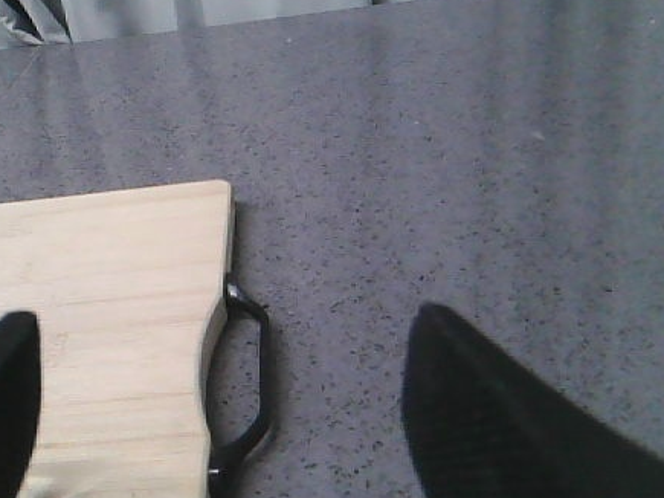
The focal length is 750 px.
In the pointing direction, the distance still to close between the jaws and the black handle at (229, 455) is 10.9 centimeters.
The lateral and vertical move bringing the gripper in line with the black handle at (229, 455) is 0.0 centimeters to the left and 11.8 centimeters down.
